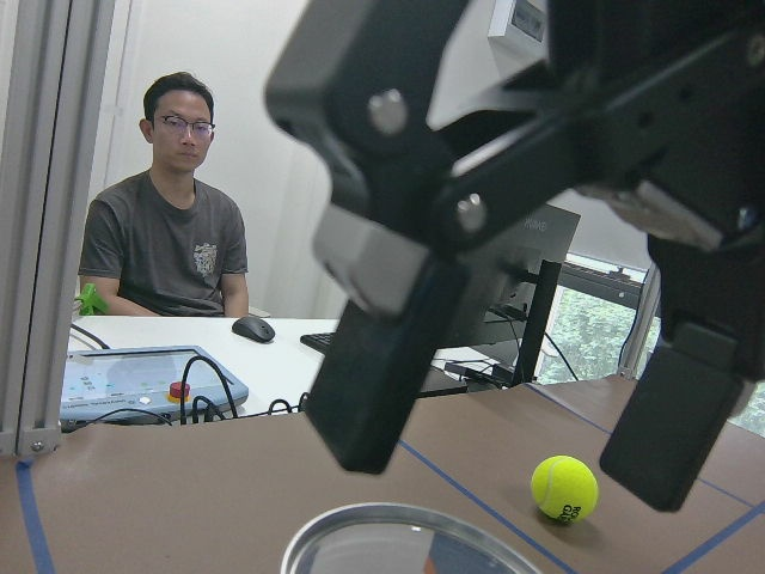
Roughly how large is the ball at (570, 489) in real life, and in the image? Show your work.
True size ≈ 6.8 cm
Edge pixels: (531, 489), (598, 489)
Size in the image = 598 - 531 = 67 px
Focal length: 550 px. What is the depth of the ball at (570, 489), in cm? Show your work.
Depth = focal length × true size / size in the image = 550 × 6.8 / 67 = 55.8 cm
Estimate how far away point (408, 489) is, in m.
0.59
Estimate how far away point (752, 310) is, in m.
0.14
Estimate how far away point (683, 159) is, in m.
0.11
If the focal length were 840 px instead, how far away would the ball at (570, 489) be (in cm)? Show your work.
Depth = focal length × true size / size in the image = 840 × 6.8 / 67 = 85.3 cm
